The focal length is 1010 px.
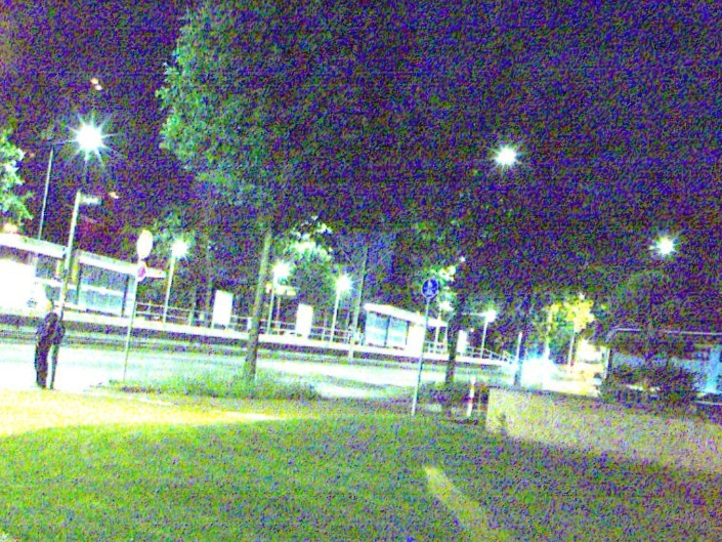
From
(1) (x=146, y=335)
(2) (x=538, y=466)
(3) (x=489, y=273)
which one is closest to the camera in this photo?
(2) (x=538, y=466)

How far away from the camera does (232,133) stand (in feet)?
78.4

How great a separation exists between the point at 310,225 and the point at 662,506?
20.8 metres

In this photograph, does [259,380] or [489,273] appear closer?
[259,380]

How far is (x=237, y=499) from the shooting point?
6.63m

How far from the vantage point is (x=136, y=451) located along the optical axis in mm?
8661

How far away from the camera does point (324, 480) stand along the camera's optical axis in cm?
702

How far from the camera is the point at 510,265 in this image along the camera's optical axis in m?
37.8

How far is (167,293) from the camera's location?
238ft

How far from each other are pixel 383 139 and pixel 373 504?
18.0m

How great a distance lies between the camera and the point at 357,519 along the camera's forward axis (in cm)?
622

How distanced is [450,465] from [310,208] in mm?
17095

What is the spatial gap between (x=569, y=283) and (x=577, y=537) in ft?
124

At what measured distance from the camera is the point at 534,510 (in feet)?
21.1

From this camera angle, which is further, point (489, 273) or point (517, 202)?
point (489, 273)

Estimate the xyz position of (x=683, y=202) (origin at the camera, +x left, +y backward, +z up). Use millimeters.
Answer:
(-18825, -63267, 3792)

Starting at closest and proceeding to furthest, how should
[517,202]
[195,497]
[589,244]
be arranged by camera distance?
[195,497] < [517,202] < [589,244]

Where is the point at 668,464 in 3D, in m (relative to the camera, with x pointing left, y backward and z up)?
(-2.30, -7.94, -1.42)

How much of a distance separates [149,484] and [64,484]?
71 centimetres

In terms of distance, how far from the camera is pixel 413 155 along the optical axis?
2430 centimetres

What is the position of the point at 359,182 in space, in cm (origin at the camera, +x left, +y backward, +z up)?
(10, -2524, 207)

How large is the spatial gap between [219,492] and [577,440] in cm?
303

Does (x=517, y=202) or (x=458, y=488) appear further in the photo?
(x=517, y=202)
